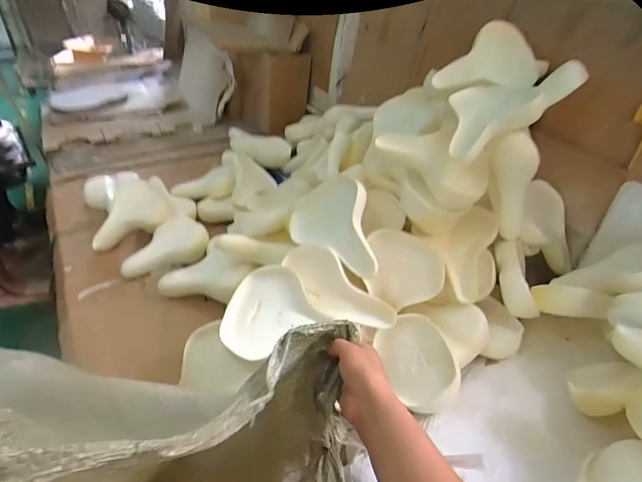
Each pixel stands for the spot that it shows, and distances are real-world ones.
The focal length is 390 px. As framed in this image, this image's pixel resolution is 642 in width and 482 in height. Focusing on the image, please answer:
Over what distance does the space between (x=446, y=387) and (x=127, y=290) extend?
2.713 ft

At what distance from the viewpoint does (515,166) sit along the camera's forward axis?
33.51 inches

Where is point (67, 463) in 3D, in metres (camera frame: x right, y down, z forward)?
(-0.121, 0.106, 0.186)

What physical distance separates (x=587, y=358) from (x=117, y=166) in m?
1.68

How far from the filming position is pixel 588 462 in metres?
0.58

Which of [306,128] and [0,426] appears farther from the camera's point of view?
[306,128]

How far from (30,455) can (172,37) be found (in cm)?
268.1

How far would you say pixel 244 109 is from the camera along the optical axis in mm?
1888

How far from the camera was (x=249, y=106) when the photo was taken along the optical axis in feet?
6.14

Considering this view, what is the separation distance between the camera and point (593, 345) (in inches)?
32.54

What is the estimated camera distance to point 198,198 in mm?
1357

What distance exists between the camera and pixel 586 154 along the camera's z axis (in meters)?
0.90

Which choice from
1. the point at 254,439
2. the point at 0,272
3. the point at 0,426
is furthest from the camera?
the point at 0,272

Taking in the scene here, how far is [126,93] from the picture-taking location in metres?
2.02

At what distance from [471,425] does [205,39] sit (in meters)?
2.26

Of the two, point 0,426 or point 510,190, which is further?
point 510,190

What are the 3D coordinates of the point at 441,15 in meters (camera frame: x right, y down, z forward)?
(0.380, -0.713, 1.239)

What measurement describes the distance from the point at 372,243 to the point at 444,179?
20.4cm

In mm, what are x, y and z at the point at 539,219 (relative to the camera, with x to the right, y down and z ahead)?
(538, -53, 960)

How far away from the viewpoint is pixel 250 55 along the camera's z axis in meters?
1.72

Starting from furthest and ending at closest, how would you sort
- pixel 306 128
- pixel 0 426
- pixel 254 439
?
pixel 306 128, pixel 254 439, pixel 0 426

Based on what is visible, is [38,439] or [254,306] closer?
[38,439]

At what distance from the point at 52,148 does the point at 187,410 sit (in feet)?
4.98
